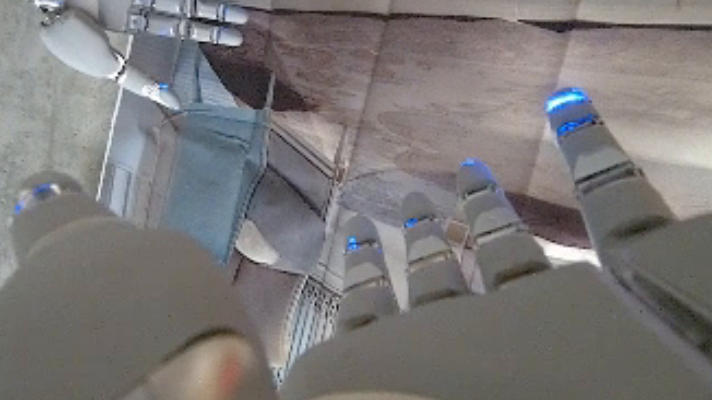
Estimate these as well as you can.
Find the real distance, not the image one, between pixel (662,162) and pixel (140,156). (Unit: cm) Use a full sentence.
Going straight from pixel (662,162) to pixel (140,156) covers 82.8 cm.
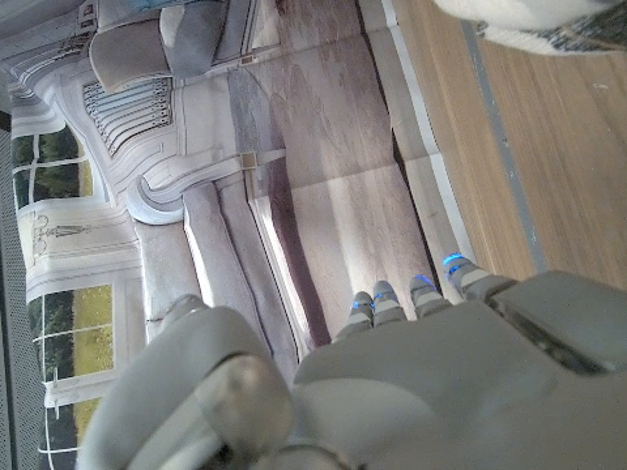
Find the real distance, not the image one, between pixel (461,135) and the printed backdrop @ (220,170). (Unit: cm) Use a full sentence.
Going straight from pixel (461,135) to the printed backdrop @ (220,170) covers 34.3 cm.
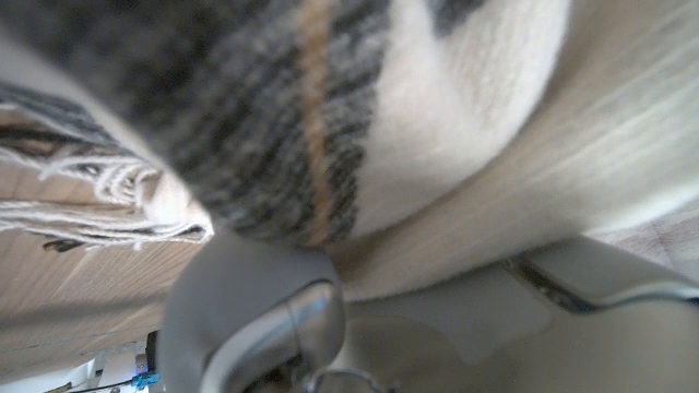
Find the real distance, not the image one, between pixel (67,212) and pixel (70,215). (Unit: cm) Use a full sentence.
Going straight from pixel (67,212) to pixel (70,215) covers 0.3 cm.
